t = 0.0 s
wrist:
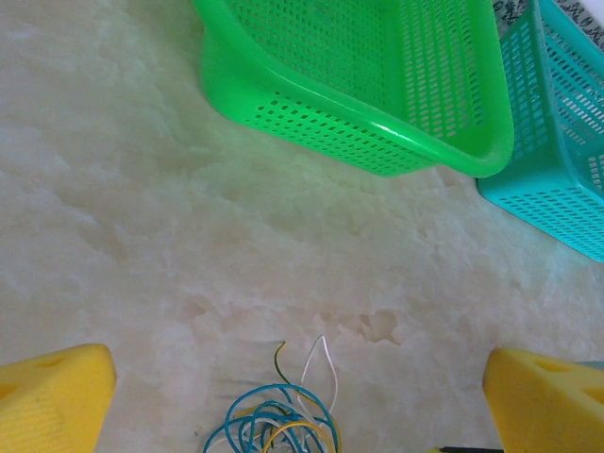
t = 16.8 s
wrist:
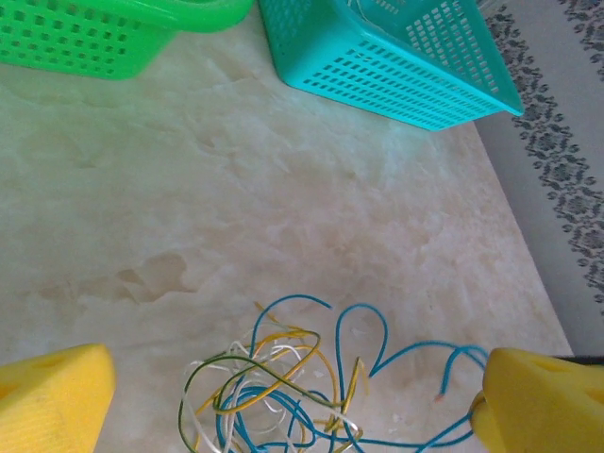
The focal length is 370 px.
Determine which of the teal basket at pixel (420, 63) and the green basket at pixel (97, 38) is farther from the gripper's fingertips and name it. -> the teal basket
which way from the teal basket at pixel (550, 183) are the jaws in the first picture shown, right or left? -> left
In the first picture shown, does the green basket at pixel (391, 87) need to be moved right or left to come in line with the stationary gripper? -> left
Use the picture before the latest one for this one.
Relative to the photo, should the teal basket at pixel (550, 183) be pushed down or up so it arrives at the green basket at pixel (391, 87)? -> up
